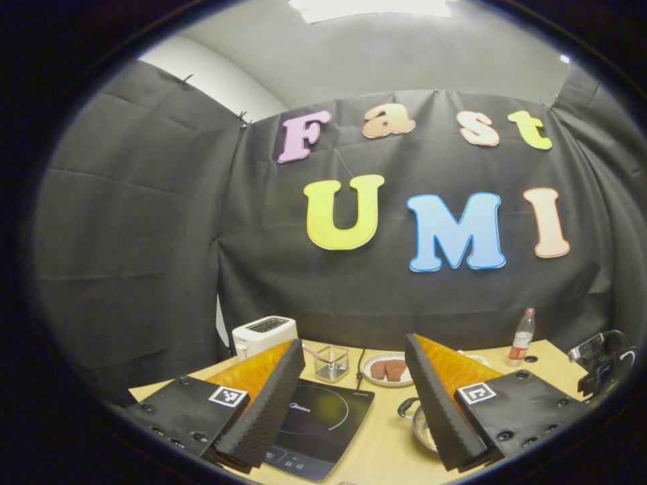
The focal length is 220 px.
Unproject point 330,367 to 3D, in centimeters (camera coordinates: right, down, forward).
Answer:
(1.0, 43.8, 56.4)

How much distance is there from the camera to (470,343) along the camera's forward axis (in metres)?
0.60

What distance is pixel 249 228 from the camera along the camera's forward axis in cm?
107.4

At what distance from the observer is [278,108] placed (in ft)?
6.93

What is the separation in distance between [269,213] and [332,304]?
1.891ft

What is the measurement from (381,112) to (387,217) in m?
0.64

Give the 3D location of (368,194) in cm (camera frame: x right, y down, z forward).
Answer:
(18.1, -22.6, 85.2)

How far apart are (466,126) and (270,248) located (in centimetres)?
114.5

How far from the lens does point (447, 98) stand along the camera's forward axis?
726mm

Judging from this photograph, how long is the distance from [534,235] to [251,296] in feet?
4.38

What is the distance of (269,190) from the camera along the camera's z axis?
107.5 centimetres

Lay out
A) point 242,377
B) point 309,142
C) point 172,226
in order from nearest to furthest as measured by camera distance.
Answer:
point 242,377, point 172,226, point 309,142

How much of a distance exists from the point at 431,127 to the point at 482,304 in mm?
889

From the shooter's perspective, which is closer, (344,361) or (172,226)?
(344,361)

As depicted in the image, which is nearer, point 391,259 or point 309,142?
point 391,259

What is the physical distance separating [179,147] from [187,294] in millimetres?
846

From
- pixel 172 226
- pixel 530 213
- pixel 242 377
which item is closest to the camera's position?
pixel 242 377

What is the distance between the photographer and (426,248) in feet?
2.41

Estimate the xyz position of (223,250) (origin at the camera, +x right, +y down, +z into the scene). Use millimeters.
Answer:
(-552, 46, 1094)

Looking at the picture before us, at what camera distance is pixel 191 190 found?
94.0cm

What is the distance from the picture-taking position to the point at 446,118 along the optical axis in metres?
0.73

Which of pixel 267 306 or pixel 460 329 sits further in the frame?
pixel 267 306

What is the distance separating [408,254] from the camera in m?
0.76
